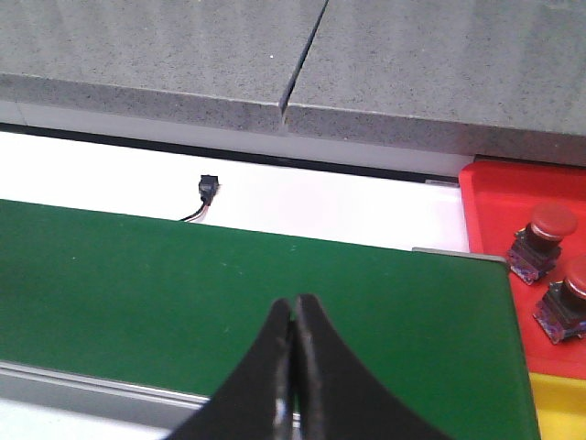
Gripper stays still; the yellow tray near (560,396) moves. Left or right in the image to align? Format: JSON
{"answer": "left"}
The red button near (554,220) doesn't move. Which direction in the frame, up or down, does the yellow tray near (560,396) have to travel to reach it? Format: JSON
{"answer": "up"}
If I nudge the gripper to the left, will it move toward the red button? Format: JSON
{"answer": false}
